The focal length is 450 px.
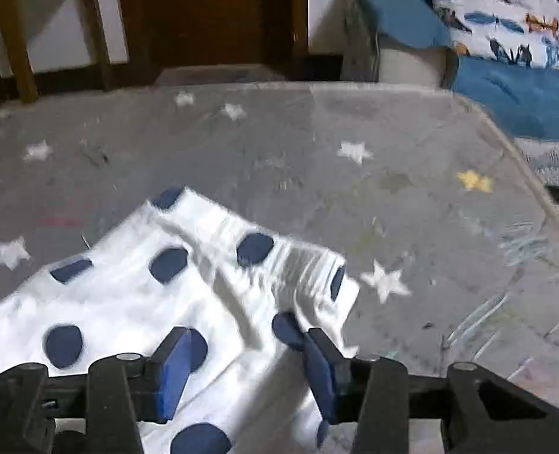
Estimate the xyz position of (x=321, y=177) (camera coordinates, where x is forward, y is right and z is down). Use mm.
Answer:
(281, 27, -31)

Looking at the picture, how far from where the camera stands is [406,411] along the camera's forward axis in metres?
0.08

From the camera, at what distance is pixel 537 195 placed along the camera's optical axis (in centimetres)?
26.7

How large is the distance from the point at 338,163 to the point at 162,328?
16.7cm

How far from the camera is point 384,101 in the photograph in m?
0.37

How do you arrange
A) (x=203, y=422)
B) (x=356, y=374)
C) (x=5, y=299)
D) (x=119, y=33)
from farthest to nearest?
(x=119, y=33) > (x=5, y=299) > (x=203, y=422) > (x=356, y=374)

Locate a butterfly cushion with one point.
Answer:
[546,26]

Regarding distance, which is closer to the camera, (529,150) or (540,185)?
(540,185)

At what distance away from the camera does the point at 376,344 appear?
0.18 meters

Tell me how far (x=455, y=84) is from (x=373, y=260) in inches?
45.00

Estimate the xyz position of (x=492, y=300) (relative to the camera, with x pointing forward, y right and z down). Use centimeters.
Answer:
(20.1, 10.6, 3.6)

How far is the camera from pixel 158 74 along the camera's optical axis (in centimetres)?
213.1

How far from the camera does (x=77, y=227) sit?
247 mm

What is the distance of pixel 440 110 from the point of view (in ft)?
1.17

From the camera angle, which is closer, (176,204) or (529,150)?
(176,204)

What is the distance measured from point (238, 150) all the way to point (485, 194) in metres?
0.17

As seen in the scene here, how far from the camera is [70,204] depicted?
264 mm

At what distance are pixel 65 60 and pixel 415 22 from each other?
1749mm
